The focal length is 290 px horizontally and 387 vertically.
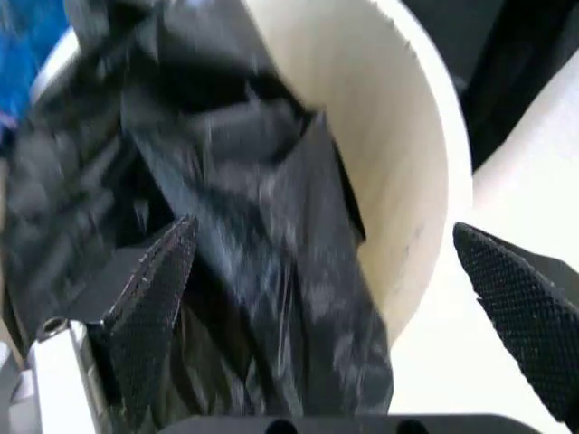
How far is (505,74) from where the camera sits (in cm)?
26.2

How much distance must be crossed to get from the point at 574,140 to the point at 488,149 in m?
0.085

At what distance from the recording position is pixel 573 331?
6.9 centimetres

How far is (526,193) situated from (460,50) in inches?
5.58

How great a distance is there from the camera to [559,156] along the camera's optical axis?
11.44 inches

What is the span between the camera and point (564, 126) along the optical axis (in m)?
0.284

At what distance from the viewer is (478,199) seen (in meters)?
0.346

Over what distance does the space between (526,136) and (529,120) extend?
0.012 meters

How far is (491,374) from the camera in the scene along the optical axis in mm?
381

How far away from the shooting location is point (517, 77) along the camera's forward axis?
257 mm

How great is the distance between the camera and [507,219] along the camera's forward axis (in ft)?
1.083

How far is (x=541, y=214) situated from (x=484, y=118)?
11.2 centimetres

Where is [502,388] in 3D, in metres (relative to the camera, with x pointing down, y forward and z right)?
(0.163, 0.374, 0.282)

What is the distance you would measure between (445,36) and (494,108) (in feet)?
0.229

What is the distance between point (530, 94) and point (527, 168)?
0.081 metres

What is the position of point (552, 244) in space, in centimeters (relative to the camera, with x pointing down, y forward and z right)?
(2.0, 30.8, 28.6)

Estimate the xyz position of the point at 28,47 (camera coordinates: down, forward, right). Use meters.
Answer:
(-0.234, 0.531, -0.463)

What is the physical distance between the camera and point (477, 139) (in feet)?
0.933
